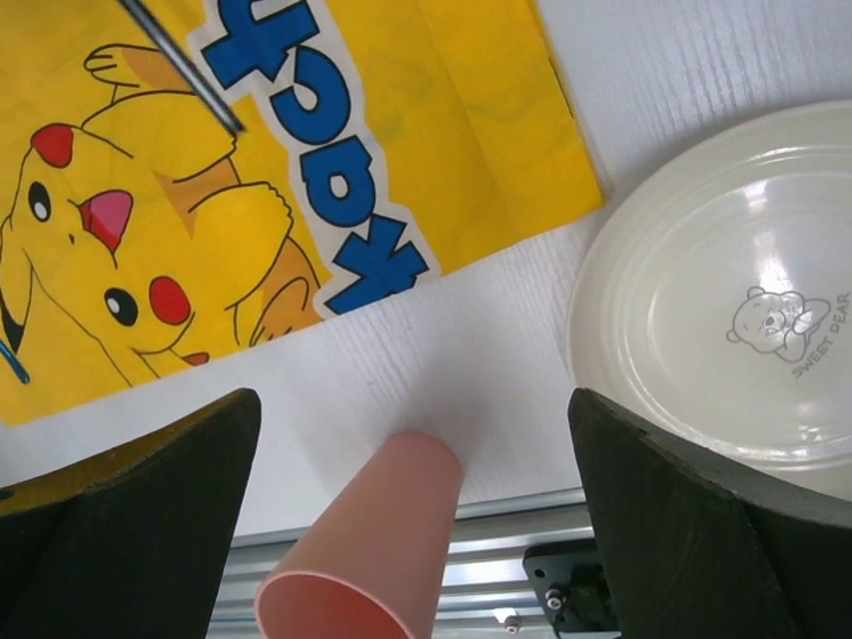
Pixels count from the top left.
* **the yellow cloth located at column 409, row 145 ahead of fingertips along the approach axis:** 16.0 cm
* **lateral correction for the yellow cloth located at column 409, row 145:** left: 0.4 cm
* **nearest fingertip candidate the pink cup located at column 362, row 575 vs the white plate located at column 711, row 313:** the pink cup
